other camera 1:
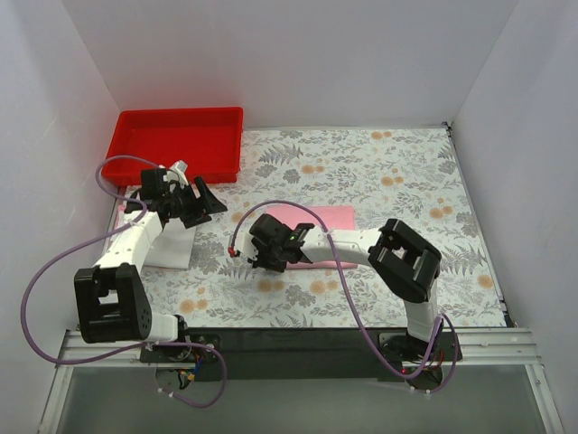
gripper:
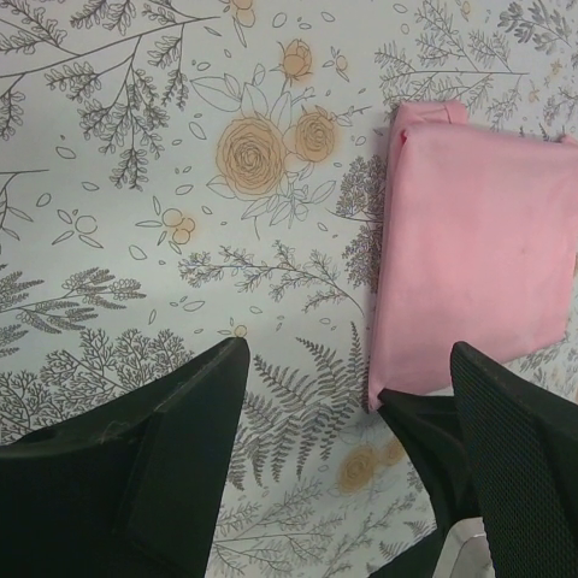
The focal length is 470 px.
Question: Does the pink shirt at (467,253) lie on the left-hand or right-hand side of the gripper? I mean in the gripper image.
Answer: right

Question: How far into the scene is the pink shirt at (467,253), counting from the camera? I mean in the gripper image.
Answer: 35 centimetres

